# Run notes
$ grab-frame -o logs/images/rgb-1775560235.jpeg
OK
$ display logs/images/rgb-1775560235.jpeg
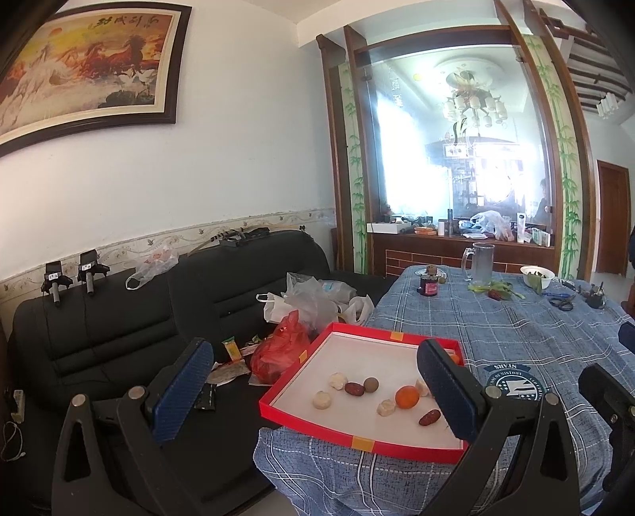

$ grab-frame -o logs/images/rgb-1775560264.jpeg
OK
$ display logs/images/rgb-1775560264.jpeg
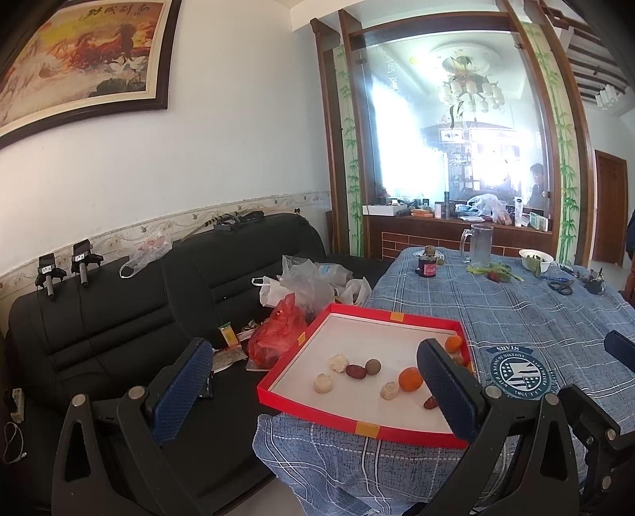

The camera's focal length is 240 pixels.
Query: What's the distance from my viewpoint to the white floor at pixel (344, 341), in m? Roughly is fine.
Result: 0.4
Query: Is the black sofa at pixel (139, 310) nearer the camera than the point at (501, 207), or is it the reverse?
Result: black sofa at pixel (139, 310)
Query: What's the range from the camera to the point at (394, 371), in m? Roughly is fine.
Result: 0.3
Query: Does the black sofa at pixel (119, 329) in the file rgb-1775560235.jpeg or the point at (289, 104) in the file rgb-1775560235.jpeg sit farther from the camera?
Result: point at (289, 104) in the file rgb-1775560235.jpeg
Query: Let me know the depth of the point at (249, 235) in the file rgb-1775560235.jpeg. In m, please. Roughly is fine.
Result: 1.4
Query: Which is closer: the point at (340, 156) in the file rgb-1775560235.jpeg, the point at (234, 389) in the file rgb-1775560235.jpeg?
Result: point at (234, 389) in the file rgb-1775560235.jpeg
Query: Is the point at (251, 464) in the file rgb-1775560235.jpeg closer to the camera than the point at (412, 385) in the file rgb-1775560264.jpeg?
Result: no
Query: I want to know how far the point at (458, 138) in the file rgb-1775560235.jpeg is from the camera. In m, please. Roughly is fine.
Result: 1.1
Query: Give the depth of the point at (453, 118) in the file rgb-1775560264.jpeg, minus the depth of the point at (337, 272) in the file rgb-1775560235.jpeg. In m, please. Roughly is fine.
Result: -0.6
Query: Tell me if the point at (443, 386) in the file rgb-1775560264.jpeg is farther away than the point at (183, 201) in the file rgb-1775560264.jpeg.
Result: no
